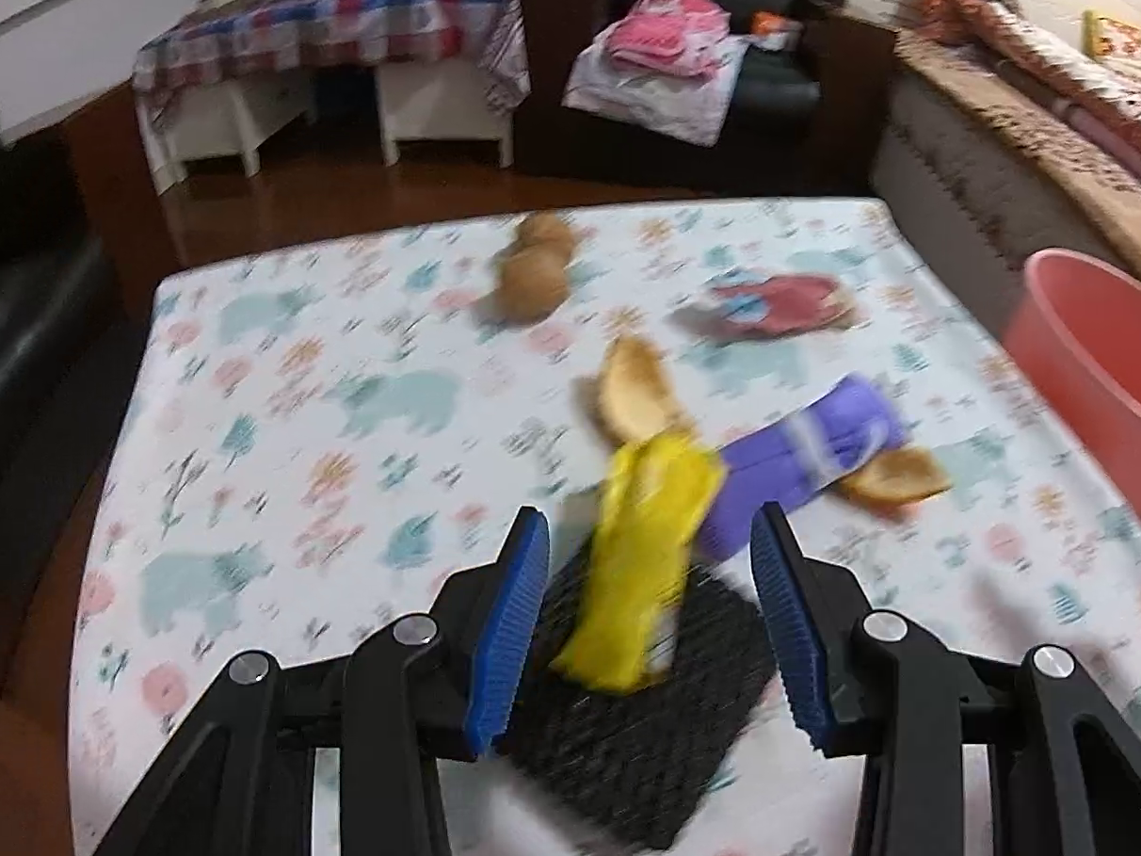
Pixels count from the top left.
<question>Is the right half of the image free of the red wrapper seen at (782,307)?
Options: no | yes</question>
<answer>no</answer>
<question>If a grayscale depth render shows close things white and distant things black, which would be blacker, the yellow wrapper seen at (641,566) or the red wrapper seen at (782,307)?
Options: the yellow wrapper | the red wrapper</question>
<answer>the red wrapper</answer>
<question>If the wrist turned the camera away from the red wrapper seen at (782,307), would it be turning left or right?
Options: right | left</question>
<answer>left</answer>
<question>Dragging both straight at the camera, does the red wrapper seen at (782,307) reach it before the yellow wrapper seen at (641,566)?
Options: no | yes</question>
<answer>no</answer>
